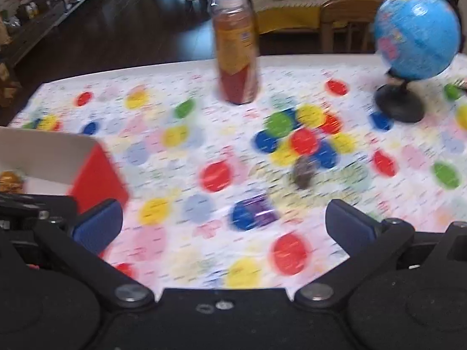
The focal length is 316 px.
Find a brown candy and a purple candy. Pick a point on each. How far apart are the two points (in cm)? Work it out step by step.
Brown candy: pixel (304, 170), depth ≈ 38.7 cm
Purple candy: pixel (259, 211), depth ≈ 37.6 cm
Difference in the image plane ≈ 7.4 cm
Depth difference = 38.7 - 37.6 = 1.1 cm
Straight-line distance = sqrt(difference in the image plane^2 + depth difference^2) = sqrt(7.4^2 + 1.1^2) = 7.5 cm
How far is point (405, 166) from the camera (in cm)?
39.4
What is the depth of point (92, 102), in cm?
59.0
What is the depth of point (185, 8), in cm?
295.1
